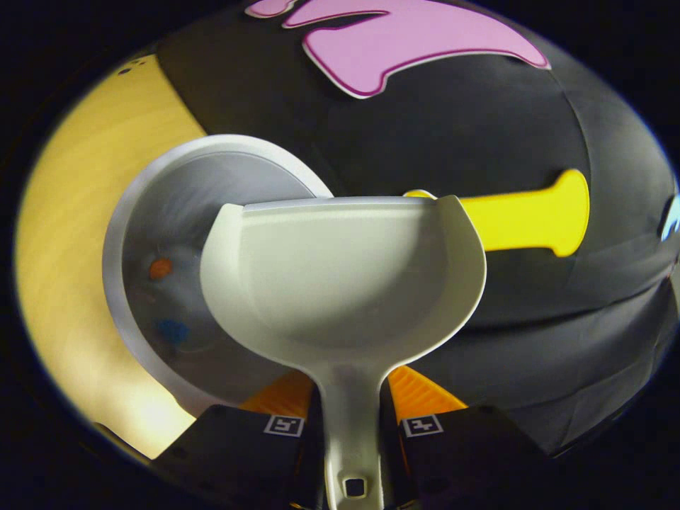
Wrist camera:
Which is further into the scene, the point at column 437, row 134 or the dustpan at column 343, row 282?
the point at column 437, row 134

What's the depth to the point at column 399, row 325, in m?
roughly 0.145 metres

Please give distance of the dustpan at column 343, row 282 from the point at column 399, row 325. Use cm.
roughly 5.3 centimetres

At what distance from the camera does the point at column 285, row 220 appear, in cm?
roughly 18.1 centimetres

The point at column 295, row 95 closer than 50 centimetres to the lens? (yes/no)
yes

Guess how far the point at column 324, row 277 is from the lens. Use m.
roughly 0.164 metres

